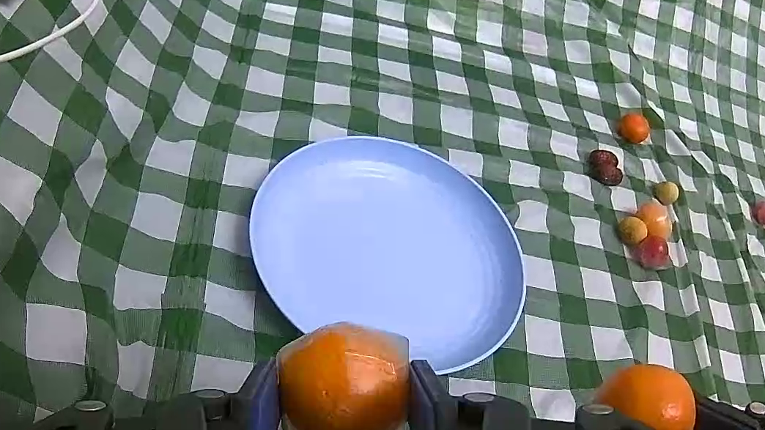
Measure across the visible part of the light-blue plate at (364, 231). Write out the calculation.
True size ≈ 19.7 cm
Opposite edges: (252, 207), (525, 288)
Apparent size = √((525 − 252)² + (288 − 207)²) = 285 px
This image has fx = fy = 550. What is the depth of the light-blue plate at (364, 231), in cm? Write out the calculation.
Distance = focal length × true size ÷ apparent size = 550 × 19.7 ÷ 285 = 38.0 cm
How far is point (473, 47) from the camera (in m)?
0.57
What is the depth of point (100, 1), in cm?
33.5
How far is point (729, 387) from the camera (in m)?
0.39
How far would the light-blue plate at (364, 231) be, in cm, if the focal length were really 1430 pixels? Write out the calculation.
Distance = focal length × true size ÷ apparent size = 1430 × 19.7 ÷ 285 = 98.8 cm
